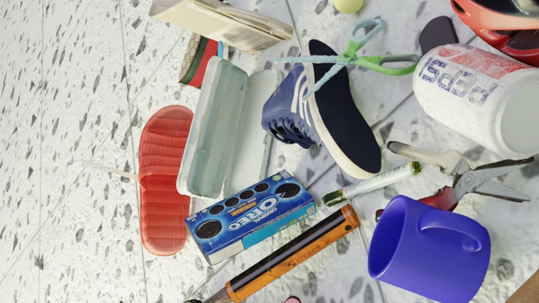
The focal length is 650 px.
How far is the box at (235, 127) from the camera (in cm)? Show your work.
Edges: (241, 68), (210, 200)
Actual size across the line of sight ≈ 19.5 cm
Apparent size = √((241 - 210)² + (200 - 68)²) = 136 px
Distance from the camera = focal length · actual size / apparent size = 650 · 19.5 / 136 = 93.2 cm
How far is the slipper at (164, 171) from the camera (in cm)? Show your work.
Edges: (167, 106), (162, 255)
Actual size across the line of sight ≈ 23.9 cm
Apparent size = √((167 - 162)² + (255 - 106)²) = 149 px
Distance from the camera = focal length · actual size / apparent size = 650 · 23.9 / 149 = 104.3 cm
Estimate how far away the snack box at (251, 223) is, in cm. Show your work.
Edges: (196, 243), (305, 188)
Actual size across the line of sight ≈ 15.3 cm
Apparent size = √((305 - 196)² + (243 - 188)²) = 122 px
Distance from the camera = focal length · actual size / apparent size = 650 · 15.3 / 122 = 81.5 cm
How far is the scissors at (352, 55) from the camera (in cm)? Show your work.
Edges: (277, 61), (419, 57)
Actual size across the line of sight ≈ 16.5 cm
Apparent size = √((419 - 277)² + (61 - 57)²) = 142 px
Distance from the camera = focal length · actual size / apparent size = 650 · 16.5 / 142 = 75.5 cm
